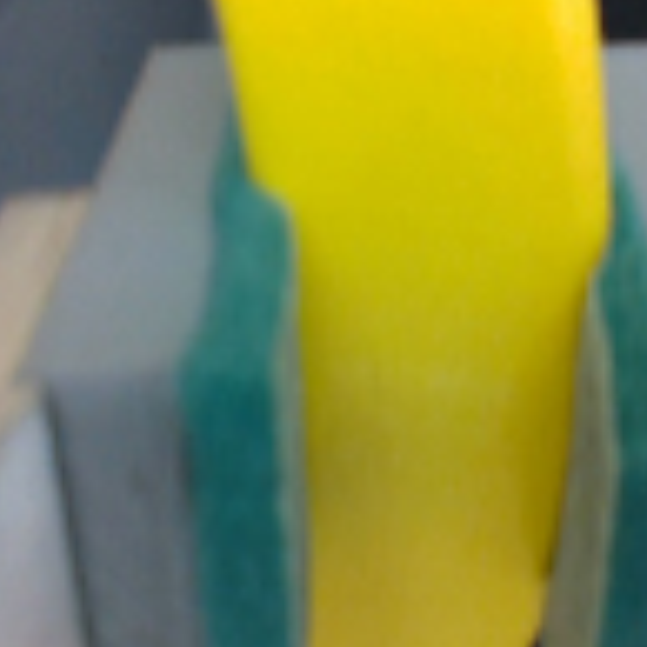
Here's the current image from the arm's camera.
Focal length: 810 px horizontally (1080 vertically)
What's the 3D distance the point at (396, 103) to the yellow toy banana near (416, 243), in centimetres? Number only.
0.8
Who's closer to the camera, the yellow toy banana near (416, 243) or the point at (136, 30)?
yellow toy banana near (416, 243)
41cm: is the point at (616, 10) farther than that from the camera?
Nope
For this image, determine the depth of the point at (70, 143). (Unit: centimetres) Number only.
18.8
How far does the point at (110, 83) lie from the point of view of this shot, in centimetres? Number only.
18.5
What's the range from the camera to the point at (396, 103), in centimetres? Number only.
5.9
